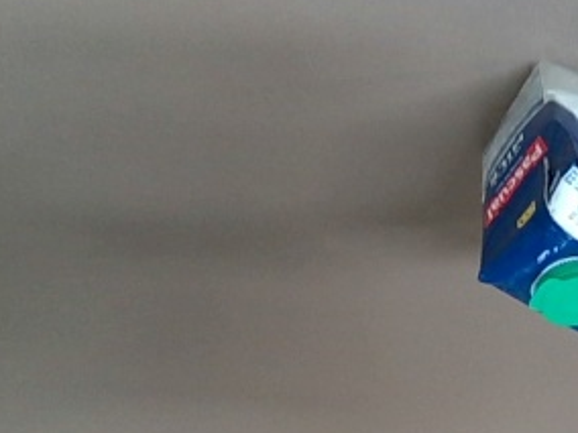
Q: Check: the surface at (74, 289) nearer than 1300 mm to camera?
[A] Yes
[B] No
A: [A] Yes
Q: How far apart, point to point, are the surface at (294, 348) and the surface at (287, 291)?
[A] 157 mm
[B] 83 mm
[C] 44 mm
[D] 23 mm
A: [C] 44 mm
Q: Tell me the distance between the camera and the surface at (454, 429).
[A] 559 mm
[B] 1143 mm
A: [A] 559 mm
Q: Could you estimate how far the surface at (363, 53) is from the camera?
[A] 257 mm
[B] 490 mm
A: [B] 490 mm
